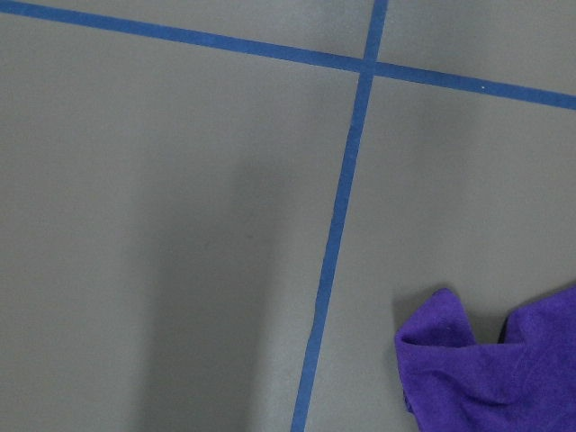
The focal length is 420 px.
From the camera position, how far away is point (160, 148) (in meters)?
0.313

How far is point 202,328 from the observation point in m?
0.313

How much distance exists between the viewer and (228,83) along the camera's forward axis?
31.0 centimetres

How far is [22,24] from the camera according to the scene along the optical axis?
0.317 m

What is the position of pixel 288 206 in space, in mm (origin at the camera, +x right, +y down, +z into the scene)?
(-1, -6, 309)

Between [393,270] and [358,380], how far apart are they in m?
0.086

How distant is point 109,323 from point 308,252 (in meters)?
0.161

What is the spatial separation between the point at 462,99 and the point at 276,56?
0.455 ft

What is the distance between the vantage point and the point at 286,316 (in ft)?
1.016

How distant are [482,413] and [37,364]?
33.3 cm

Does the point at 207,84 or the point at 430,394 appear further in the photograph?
the point at 207,84

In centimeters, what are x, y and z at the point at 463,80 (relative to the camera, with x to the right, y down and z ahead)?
(12.6, -9.7, 30.1)

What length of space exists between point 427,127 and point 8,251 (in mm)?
331

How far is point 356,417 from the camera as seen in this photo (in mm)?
309

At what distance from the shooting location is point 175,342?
0.314 metres

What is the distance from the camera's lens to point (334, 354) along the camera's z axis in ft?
1.013

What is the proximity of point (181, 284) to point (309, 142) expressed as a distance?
0.143 m

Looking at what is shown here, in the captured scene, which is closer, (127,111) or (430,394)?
(430,394)

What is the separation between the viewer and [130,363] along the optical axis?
31.6cm

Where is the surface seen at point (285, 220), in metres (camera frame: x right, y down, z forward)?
(-0.003, 0.004, 0.309)

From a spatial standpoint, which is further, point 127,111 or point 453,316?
point 127,111
